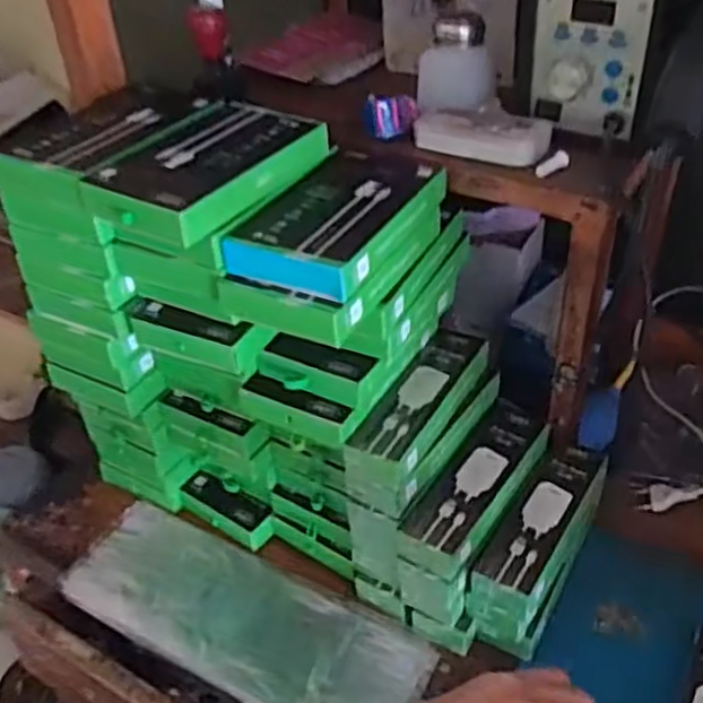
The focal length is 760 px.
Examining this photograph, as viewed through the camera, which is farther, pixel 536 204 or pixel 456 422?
pixel 456 422

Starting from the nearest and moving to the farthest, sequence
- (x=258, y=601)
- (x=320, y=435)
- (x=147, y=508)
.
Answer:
(x=320, y=435)
(x=258, y=601)
(x=147, y=508)

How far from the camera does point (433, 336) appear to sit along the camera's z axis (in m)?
0.631

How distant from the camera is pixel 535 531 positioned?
0.568m

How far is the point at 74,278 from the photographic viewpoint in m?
0.568

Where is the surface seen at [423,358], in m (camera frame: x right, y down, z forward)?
(0.059, 0.006, 0.625)

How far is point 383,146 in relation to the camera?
22.96 inches

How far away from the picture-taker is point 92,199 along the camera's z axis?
1.629 ft

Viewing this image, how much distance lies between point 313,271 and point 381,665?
0.304 m

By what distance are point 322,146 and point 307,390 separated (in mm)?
180

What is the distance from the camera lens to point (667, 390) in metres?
0.750

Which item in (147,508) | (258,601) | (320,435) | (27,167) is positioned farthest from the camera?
(147,508)

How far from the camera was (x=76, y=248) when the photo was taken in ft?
1.804

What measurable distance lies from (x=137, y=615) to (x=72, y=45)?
446 millimetres

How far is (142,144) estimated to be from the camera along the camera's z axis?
0.538m

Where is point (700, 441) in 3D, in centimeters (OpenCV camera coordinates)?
(32.6, 8.4, 70.6)

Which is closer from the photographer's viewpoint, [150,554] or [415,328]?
[415,328]

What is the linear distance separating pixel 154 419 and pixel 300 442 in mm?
138

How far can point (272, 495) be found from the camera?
65.6 centimetres

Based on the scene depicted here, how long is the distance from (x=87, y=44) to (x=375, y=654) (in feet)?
1.699

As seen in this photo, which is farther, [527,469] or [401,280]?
[527,469]

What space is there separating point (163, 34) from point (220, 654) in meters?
0.705

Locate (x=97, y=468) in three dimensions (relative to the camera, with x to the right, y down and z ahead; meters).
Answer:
(-0.236, 0.109, 0.728)
